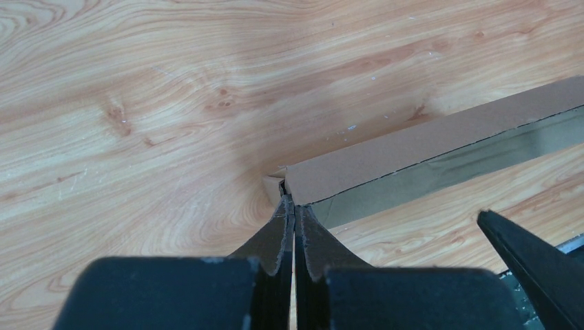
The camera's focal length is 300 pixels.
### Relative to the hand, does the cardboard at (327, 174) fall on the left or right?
right

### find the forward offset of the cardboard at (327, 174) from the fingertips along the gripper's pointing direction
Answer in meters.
0.007

